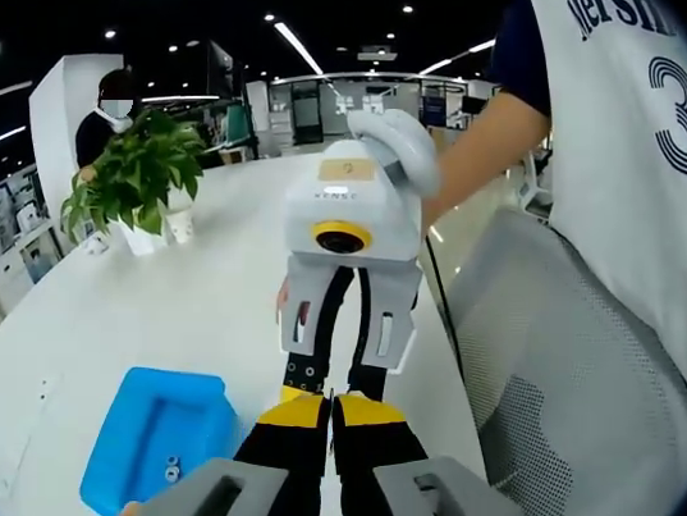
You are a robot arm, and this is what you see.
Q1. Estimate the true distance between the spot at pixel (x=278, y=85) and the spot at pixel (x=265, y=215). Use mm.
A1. 5673 mm.

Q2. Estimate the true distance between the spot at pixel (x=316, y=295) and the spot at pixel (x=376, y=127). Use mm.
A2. 106 mm.

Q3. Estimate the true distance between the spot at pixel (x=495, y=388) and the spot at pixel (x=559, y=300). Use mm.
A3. 116 mm.

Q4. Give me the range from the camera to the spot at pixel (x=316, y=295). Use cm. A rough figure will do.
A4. 17 cm.

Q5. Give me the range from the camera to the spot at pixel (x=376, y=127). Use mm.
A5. 129 mm.

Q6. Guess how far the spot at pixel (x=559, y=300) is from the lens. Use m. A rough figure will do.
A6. 0.20 m.

